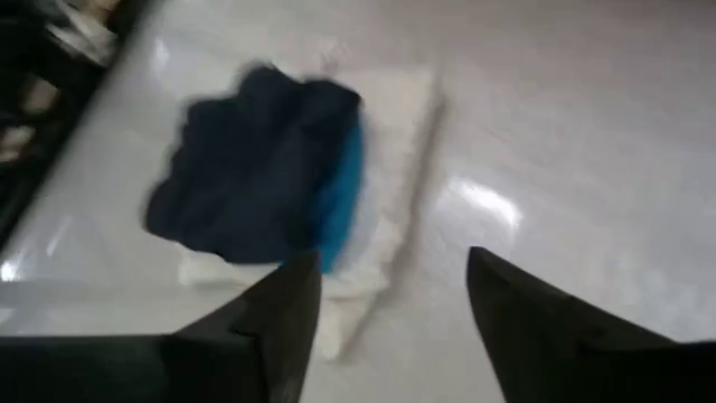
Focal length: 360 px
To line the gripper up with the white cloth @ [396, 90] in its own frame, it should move 2.8 cm right and 3.4 cm up.
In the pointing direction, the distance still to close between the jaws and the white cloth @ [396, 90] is 29.9 cm.
